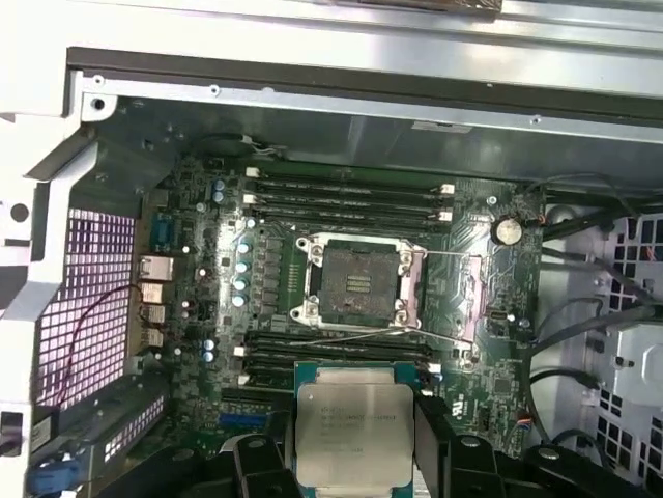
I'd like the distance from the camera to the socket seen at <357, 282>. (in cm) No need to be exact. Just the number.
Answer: 32
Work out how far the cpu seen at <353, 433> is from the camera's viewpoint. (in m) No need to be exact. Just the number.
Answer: 0.15
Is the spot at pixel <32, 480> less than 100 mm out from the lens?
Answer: no
